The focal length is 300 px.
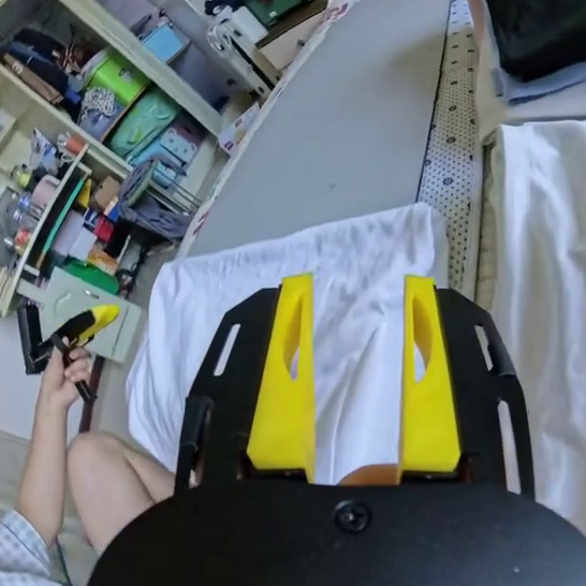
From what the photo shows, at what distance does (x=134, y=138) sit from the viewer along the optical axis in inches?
108.50

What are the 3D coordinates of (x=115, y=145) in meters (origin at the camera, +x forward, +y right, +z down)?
(2.665, -1.846, -1.427)

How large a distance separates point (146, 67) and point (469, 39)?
334.3 centimetres

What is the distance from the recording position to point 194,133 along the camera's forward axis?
3.237 meters

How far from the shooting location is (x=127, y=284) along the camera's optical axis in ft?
10.896

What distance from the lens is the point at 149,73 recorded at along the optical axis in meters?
2.536

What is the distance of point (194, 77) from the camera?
10.254 ft

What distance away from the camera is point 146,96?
272.2 centimetres

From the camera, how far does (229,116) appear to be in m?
3.301

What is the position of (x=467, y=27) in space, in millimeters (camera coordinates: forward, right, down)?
(404, 315, -545)

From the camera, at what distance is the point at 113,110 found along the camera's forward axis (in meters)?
2.549

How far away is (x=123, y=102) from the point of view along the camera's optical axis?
2.607 metres

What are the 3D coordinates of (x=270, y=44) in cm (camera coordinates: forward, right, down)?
(205.5, -29.0, -201.7)
